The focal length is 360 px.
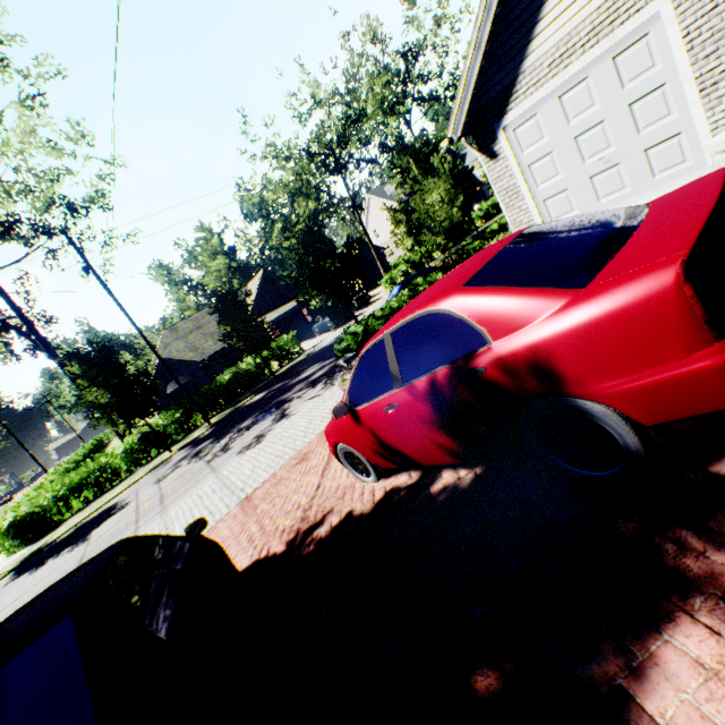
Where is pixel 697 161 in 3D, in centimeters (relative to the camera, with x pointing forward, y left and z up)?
(696, -643, 386)

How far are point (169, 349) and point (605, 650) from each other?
123 ft

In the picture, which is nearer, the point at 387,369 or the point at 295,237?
the point at 387,369

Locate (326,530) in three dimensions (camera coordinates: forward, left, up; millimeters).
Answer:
(4383, 431, -2034)

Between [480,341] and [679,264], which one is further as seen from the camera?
[480,341]

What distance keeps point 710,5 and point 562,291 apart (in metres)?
8.01

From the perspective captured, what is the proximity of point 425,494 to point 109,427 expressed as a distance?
63.0ft

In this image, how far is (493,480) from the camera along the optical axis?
119 inches

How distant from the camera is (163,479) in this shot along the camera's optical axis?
15336mm

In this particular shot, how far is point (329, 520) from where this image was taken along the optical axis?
460 cm

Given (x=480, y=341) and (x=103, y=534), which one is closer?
(x=480, y=341)

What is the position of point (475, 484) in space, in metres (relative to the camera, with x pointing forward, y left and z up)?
(3.15, -0.98, -1.06)

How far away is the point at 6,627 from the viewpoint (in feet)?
6.39

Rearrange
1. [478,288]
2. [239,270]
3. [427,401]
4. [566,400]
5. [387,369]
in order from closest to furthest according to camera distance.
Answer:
[566,400] < [478,288] < [427,401] < [387,369] < [239,270]

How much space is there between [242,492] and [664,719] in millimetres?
9210

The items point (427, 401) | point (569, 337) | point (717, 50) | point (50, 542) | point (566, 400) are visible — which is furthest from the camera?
point (50, 542)

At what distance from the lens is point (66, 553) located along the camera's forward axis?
1333 cm

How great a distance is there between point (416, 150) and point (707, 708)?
1902cm

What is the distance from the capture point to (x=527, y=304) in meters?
2.13

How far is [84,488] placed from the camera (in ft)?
65.3

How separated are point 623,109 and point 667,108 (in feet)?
2.40

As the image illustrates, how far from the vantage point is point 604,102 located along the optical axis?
7.41 metres

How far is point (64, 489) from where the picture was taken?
19.0 metres
